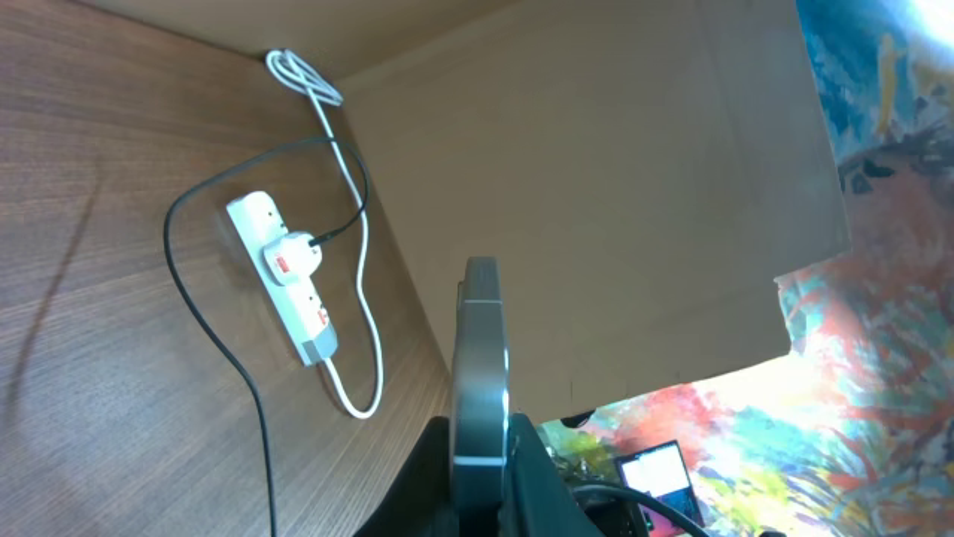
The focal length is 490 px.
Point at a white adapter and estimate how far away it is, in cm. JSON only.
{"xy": [286, 260], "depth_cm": 50.2}
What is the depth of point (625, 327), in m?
0.926
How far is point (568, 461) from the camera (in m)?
2.552
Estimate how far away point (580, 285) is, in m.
0.914
